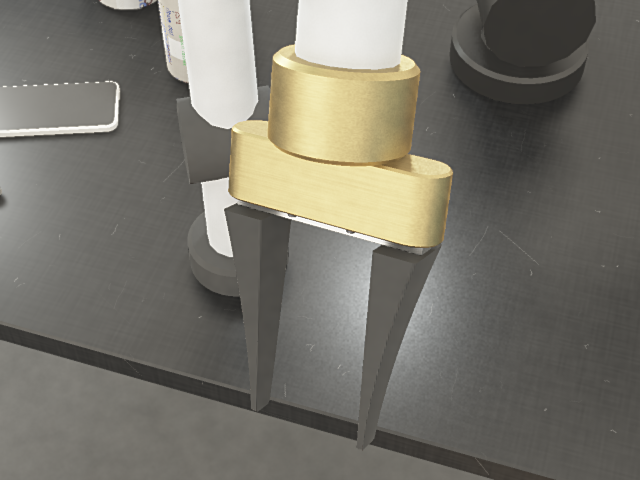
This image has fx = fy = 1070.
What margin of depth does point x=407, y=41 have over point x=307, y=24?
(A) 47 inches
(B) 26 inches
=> B
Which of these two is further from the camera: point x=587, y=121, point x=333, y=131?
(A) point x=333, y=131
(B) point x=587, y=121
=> B
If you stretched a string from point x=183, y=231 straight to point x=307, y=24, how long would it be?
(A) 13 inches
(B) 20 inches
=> B
